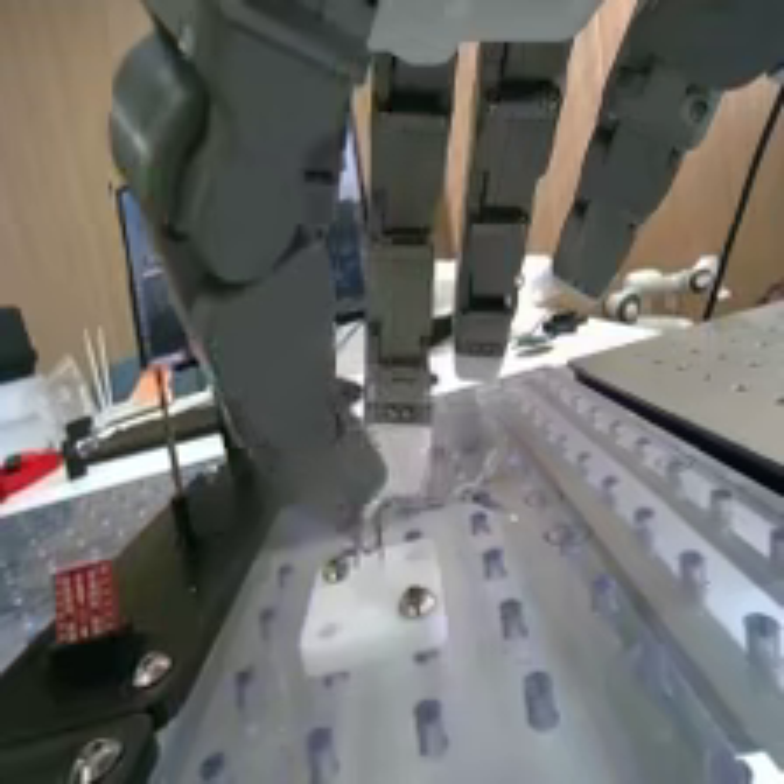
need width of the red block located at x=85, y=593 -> 1.8cm.
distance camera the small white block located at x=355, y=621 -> 12.9cm.
